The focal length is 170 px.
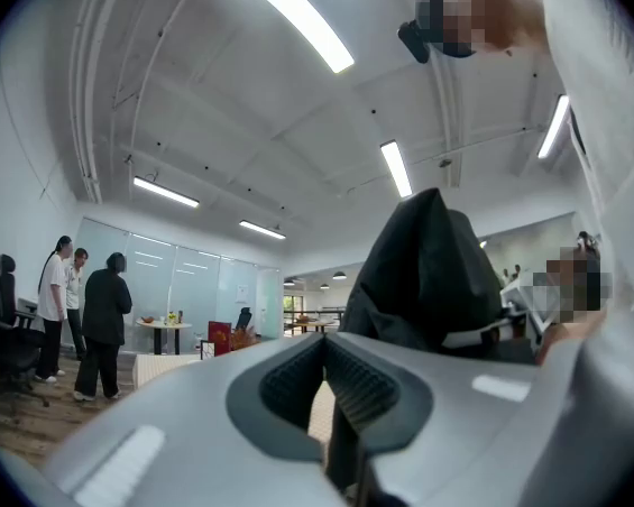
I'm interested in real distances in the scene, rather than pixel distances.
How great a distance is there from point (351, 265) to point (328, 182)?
86.95 inches

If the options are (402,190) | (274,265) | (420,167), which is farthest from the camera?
(274,265)

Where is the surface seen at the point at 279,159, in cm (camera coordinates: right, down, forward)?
(-68.0, -171.1, 280.8)

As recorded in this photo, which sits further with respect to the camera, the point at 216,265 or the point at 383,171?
the point at 216,265

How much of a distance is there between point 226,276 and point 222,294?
46.8 cm

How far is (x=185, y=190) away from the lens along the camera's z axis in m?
3.24

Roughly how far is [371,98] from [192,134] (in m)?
2.91

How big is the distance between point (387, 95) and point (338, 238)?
11.758 feet

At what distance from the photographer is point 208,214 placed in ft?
13.06

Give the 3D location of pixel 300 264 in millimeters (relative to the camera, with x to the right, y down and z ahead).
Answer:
(-542, 346, 5431)

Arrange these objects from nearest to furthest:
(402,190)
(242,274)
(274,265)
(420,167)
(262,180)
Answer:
(402,190), (420,167), (262,180), (242,274), (274,265)

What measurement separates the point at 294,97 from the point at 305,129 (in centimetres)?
58.4

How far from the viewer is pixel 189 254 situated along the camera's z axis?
3.42m

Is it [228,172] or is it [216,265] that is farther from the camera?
[216,265]

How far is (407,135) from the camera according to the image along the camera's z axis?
2.31 metres

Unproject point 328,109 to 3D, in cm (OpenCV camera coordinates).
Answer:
(16.3, -212.9, 202.8)

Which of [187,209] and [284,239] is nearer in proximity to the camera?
[187,209]

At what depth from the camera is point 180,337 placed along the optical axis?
110.78 inches

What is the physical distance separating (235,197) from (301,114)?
7.685 feet

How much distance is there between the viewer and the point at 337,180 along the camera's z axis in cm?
359.9

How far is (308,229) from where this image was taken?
5549 millimetres

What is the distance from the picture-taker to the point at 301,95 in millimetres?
1813

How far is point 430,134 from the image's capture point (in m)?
2.21
